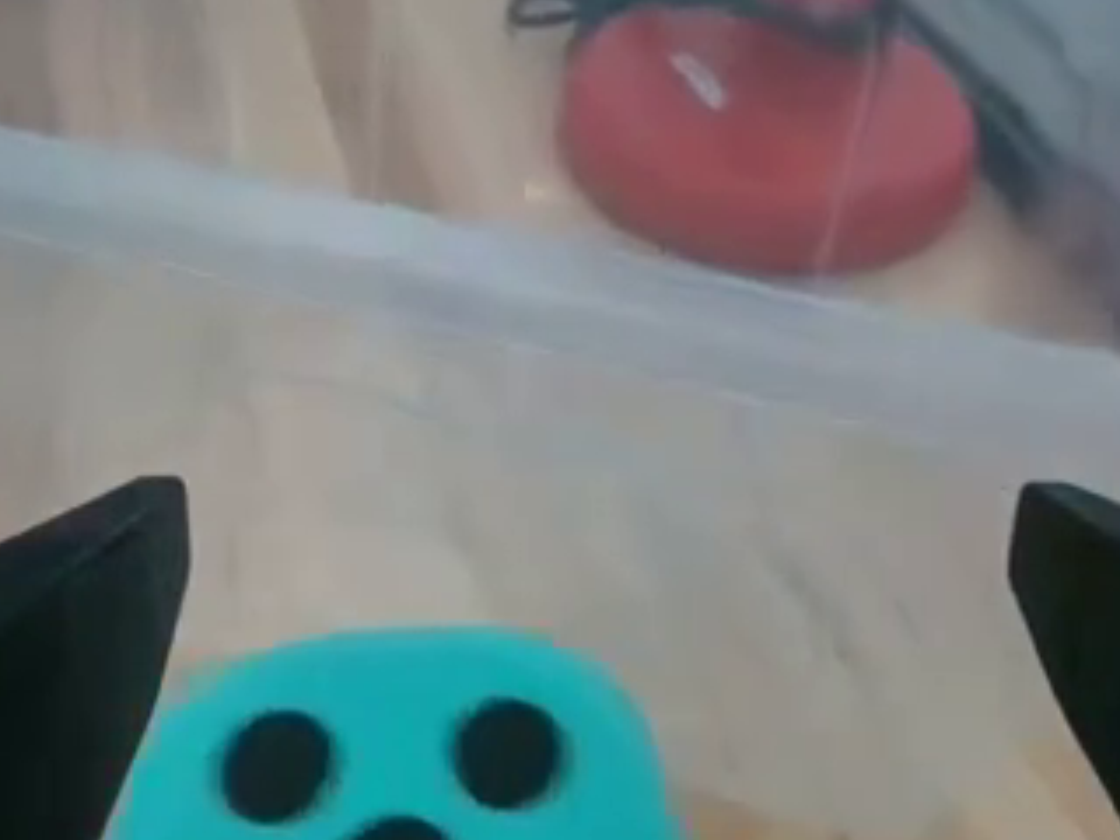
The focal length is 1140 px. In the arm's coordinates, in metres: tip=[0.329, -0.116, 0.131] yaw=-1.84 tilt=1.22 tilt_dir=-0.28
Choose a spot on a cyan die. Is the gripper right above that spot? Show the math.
Cyan die: at (393, 803)
Going straight down, the gripper lands at: (564, 837)
Error right in the picture ≈ -0.023 m
Error up in the picture ≈ 0.004 m
Picture right, in the arm's axes = (cos(yaw), sin(yaw)) = (cos(-1.84), sin(-1.84)) = (-0.266, -0.964)
Picture up, in the arm's axes = (-sin(yaw), cos(yaw)) = (0.964, -0.266)
Move = error right × picture right + error up × picture up = -0.023 × (-0.266, -0.964) + 0.004 × (0.964, -0.266) = (0.010, 0.021) m
Goal = tip + move = (0.329, -0.116) + (0.010, 0.021) = (0.339, -0.095) m
Length of the move = √(0.010² + 0.021²) = 0.023 m
Lined up (within 0.02 m)? 0.023 ≥ 0.02, so no
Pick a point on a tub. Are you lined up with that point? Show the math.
Tub: at (537, 292)
Going straight down, the gripper lands at: (564, 837)
Error right in the picture ≈ -0.007 m
Error up in the picture ≈ 0.031 m
Picture right, in the arm's axes = (cos(yaw), sin(yaw)) = (cos(-1.84), sin(-1.84)) = (-0.266, -0.964)
Picture up, in the arm's axes = (-sin(yaw), cos(yaw)) = (0.964, -0.266)
Move = error right × picture right + error up × picture up = -0.007 × (-0.266, -0.964) + 0.031 × (0.964, -0.266) = (0.032, -0.001) m
Goal = tip + move = (0.329, -0.116) + (0.032, -0.001) = (0.361, -0.117) m
Length of the move = √(0.032² + (-0.001)²) = 0.032 m
Lined up (within 0.02 m)? 0.032 ≥ 0.02, so no
